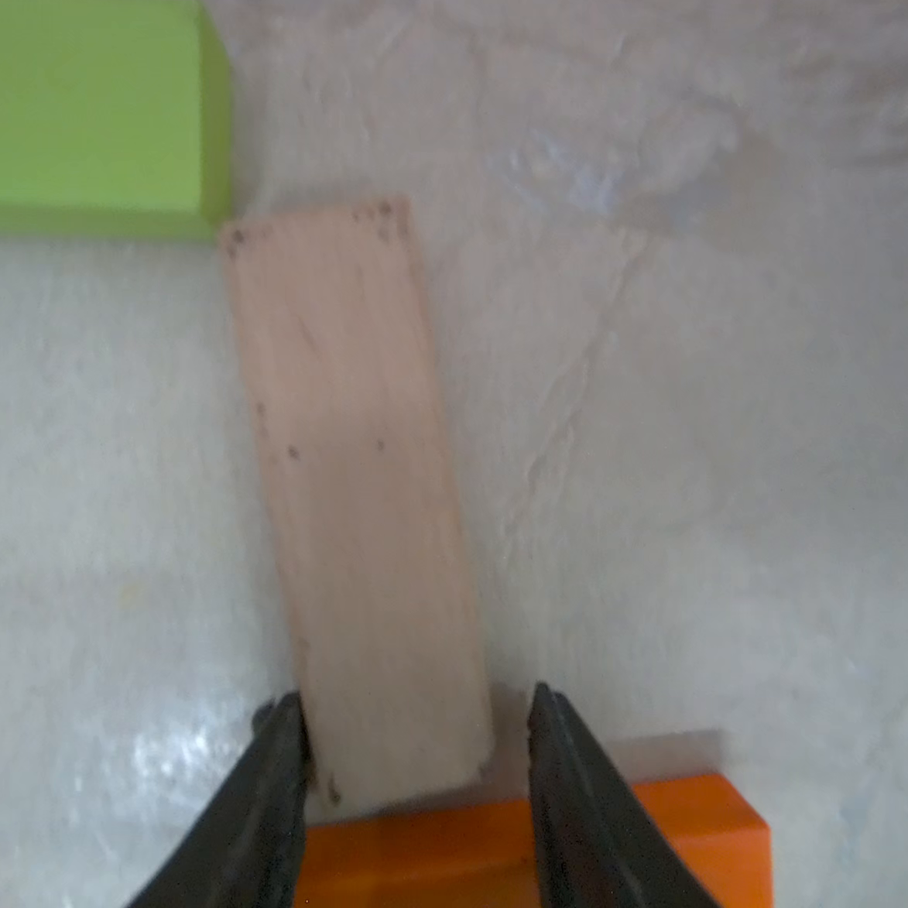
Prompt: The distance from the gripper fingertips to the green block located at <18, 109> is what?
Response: approximately 11.5 cm

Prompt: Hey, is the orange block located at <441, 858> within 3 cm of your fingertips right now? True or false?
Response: true

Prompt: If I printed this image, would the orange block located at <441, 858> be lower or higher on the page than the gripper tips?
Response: lower

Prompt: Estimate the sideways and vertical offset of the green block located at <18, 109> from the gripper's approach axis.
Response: 6.1 cm left, 9.4 cm up

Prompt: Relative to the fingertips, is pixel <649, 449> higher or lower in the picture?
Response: higher

